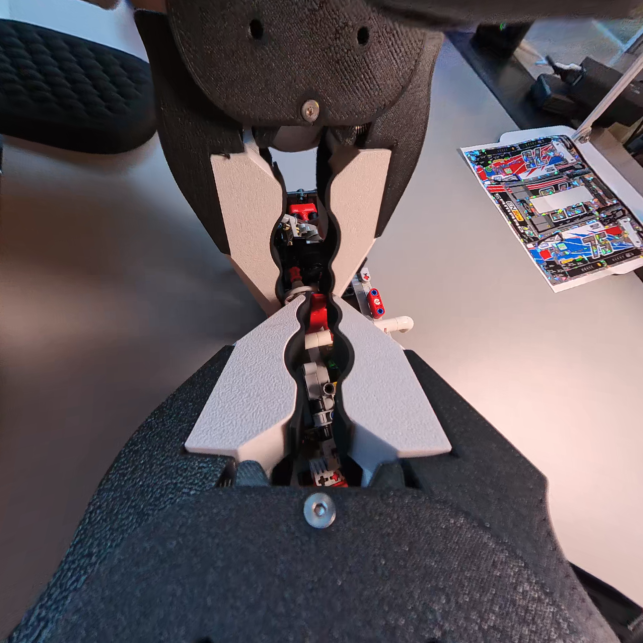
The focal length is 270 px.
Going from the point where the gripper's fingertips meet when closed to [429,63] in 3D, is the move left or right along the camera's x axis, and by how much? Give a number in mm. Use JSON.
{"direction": "right", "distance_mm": 36}

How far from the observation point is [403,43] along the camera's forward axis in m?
0.08

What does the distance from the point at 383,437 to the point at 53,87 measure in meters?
0.38

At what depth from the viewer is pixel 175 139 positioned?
88 millimetres

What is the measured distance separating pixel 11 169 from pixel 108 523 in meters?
0.31

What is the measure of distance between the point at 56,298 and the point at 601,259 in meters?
0.51

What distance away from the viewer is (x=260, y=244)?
0.12 m

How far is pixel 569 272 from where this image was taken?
28.7cm

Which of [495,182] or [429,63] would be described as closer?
[429,63]

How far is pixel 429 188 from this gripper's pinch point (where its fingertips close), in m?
0.23

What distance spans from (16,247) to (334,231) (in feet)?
0.78

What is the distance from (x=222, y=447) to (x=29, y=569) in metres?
0.17

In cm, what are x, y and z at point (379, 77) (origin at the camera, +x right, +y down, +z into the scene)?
(1.9, -7.8, 8.6)

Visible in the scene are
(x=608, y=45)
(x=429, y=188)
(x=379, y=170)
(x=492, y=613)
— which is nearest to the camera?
(x=492, y=613)

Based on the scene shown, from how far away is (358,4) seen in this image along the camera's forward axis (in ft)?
0.24

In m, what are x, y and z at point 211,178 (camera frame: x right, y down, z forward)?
(-0.040, -0.052, 0.098)

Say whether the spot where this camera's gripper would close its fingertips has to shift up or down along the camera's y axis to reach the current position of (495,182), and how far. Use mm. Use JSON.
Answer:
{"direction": "up", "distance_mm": 153}

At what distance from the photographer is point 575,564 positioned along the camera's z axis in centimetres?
18.2

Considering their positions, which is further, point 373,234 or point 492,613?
point 373,234

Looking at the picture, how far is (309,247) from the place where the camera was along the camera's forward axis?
0.17m

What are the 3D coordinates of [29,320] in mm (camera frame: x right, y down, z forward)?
(-194, 0, 179)

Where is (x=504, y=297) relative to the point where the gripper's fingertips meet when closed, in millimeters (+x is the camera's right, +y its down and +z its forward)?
(176, -9, 108)

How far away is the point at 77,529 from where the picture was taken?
0.473ft

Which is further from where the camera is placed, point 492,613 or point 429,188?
point 429,188

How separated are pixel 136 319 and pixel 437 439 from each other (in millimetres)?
206

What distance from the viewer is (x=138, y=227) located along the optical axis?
0.22m

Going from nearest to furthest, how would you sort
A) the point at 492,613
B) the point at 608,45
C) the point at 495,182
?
the point at 492,613 → the point at 495,182 → the point at 608,45
